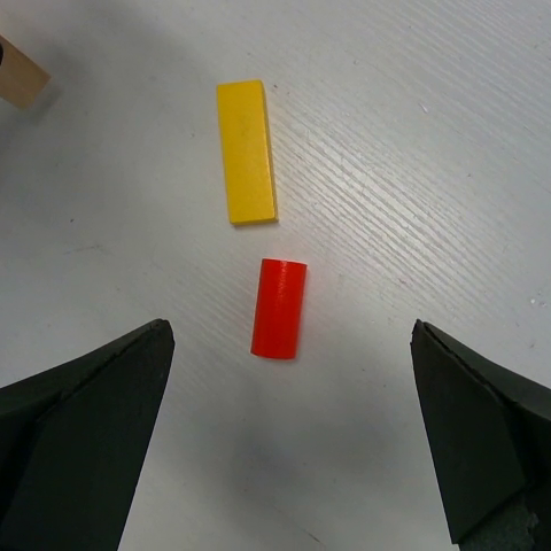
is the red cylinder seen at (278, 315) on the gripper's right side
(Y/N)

N

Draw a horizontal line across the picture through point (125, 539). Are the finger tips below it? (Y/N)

N

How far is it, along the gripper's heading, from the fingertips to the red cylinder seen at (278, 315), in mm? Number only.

51

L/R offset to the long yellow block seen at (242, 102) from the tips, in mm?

left 31

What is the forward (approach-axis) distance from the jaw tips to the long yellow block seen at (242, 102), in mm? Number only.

144

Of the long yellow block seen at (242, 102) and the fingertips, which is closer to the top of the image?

the long yellow block seen at (242, 102)

